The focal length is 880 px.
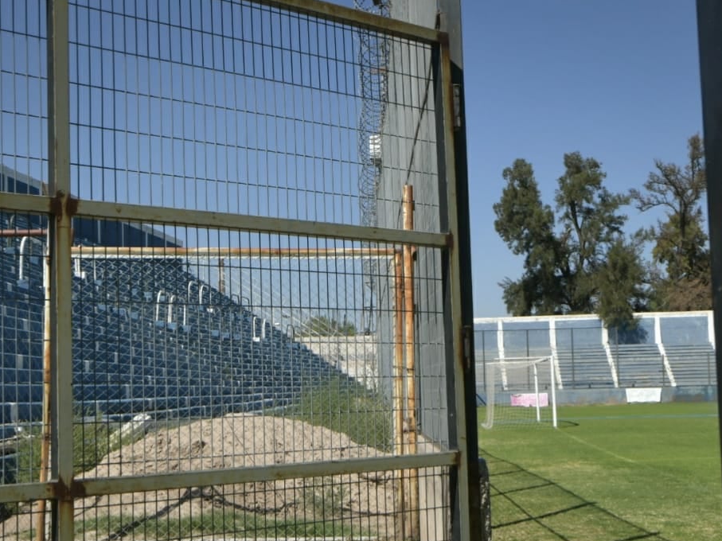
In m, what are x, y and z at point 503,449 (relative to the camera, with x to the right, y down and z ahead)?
(2.93, 3.68, 18.13)

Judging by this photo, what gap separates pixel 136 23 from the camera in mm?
3660

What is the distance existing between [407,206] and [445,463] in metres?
2.79

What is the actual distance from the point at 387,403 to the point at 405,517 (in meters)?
2.50

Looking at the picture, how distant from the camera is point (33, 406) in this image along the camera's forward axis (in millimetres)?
4637

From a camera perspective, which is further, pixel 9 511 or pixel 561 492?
pixel 561 492

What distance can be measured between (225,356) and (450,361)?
1.12 meters

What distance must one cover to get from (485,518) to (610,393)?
1578 inches

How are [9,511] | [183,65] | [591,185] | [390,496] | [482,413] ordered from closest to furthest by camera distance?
[183,65] < [9,511] < [390,496] < [482,413] < [591,185]

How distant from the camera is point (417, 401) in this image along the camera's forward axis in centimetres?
584

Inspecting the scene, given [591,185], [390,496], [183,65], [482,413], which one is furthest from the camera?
[591,185]

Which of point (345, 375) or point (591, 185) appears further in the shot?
point (591, 185)

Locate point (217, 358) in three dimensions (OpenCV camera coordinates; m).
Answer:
(-0.62, 0.38, 3.81)

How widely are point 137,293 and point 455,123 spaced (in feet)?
5.87

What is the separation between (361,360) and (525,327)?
4212 cm

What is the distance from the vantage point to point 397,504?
800cm

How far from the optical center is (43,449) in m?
3.85

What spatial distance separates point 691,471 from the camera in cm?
1319

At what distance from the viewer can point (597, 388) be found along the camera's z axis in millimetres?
43573

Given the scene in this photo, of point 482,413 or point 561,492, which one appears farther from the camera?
point 482,413

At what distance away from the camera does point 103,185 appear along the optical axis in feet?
11.4

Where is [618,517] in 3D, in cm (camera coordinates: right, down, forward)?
(272, 261, 930)

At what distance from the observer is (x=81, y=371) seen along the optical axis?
3.49 m
